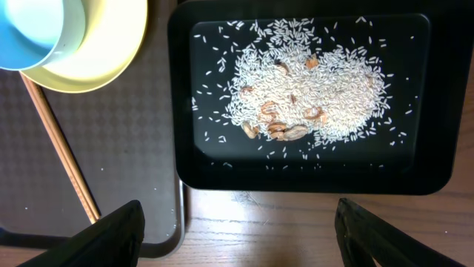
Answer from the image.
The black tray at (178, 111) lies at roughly 0.258 m from the camera.
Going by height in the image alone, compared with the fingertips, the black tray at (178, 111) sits higher.
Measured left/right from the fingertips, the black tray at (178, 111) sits 0.061 m to the left.
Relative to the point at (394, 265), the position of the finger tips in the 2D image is higher.
